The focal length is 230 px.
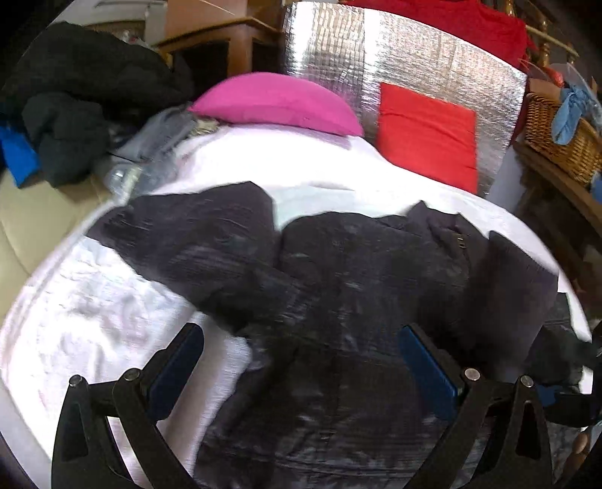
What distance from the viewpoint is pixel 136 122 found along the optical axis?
1.202 feet

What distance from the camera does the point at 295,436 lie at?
12.6cm

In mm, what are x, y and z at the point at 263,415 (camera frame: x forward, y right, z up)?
(133, -26, -109)

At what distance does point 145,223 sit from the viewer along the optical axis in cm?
28.6

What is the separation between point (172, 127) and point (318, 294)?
0.507 metres

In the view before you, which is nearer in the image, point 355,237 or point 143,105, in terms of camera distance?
point 355,237

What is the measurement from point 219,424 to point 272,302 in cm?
10.5

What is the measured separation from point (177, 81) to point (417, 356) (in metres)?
0.737

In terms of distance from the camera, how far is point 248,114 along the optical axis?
438 millimetres

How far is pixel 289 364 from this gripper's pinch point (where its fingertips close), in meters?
0.057

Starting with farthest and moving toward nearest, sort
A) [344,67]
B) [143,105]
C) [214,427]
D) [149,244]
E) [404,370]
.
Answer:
[344,67] > [143,105] > [149,244] > [404,370] > [214,427]

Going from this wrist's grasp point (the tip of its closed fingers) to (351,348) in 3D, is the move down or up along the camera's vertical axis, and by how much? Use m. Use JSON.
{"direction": "down", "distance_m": 0.041}

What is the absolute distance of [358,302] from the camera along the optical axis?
8.57 inches

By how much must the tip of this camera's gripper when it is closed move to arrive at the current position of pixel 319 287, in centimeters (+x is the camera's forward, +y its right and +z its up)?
(9.1, 1.9, 0.7)

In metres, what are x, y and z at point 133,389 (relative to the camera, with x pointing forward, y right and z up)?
(0.053, -0.056, -0.044)

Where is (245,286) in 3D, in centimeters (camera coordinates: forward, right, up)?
(17.1, -4.1, -2.1)

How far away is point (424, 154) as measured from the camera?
0.598 m

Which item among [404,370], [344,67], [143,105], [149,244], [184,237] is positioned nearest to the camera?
[404,370]

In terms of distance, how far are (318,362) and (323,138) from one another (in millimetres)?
463

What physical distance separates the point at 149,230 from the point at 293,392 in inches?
10.97

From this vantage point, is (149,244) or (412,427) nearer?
(412,427)

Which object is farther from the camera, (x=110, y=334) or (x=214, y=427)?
(x=110, y=334)

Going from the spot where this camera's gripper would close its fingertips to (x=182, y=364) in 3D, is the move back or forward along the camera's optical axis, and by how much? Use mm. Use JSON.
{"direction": "back", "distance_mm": 49}

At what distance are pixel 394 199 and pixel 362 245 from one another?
0.218 m

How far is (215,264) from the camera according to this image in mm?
173

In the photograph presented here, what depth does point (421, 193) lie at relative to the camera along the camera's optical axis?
46.2 cm

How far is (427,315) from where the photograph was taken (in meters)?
0.208
